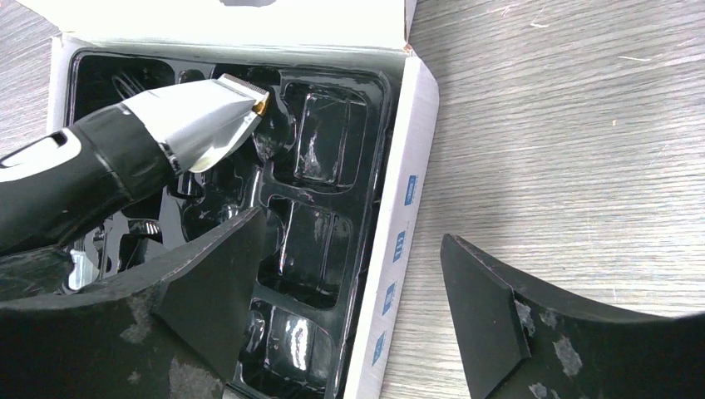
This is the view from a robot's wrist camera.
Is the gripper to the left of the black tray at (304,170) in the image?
No
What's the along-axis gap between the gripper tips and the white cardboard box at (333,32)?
~8.9 centimeters
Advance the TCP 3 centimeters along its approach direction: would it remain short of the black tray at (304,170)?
Yes
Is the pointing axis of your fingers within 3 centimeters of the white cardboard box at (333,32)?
No
